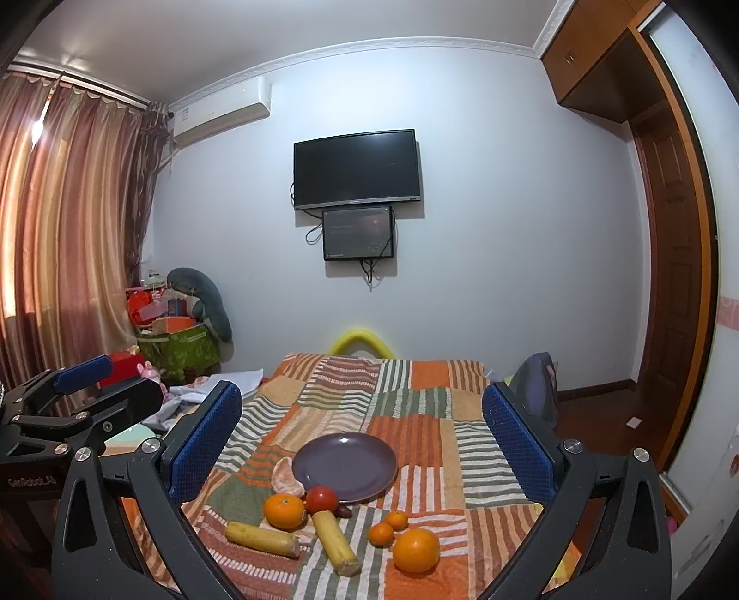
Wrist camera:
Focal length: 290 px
[request] The surface at x=454, y=207 or the surface at x=228, y=286: which one is farther away from the camera?
[reply] the surface at x=228, y=286
[request] The surface at x=584, y=378 or the surface at x=479, y=386: which one is farther away from the camera?
[reply] the surface at x=584, y=378
[request] Give me the depth of the surface at x=531, y=258.
[reply] ~1.45 meters
